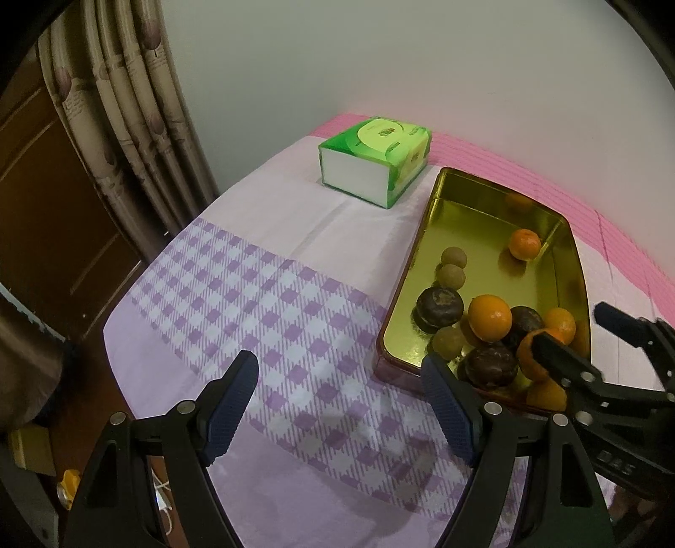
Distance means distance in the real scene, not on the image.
Question: Give an estimate of the distance between the point at (208, 231) and the point at (226, 210). Roughly is fine. Use a full sentence.
Answer: As the crow flies, the point at (208, 231) to the point at (226, 210) is 4 centimeters.

Question: Are the camera and the point at (226, 210) separated by more than 40 centimeters?
Answer: No

Question: ok so the point at (393, 494) and the point at (122, 357), which one is further away from the camera in this shot
Use a full sentence.
Answer: In this photo, of the point at (393, 494) and the point at (122, 357), the more distant one is the point at (122, 357).

Question: Let me know the depth of the point at (208, 231). Roughly is fine. Use a full sentence.
Answer: The estimated depth of the point at (208, 231) from the camera is 29 centimeters.

Question: The point at (252, 489) — depth? Roughly is fine. Use a full sentence.
Answer: Along the camera's viewing axis, the point at (252, 489) is 14 centimeters out.

Question: What's the as-the-crow-flies distance from the point at (252, 489) to the point at (183, 139)? Roughly is fine. Use a full sentence.
Answer: The segment joining the point at (252, 489) and the point at (183, 139) has a length of 106 centimeters.

Question: What depth would a depth sensor at the camera report for the point at (401, 480)? Roughly is fine. Use a full sentence.
Answer: Measured from the camera, the point at (401, 480) is 14 centimeters away.

Question: What's the camera's distance to the point at (183, 139)? Roughly is fine. Use a full sentence.
Answer: The point at (183, 139) appears at a camera distance of 75 centimeters.

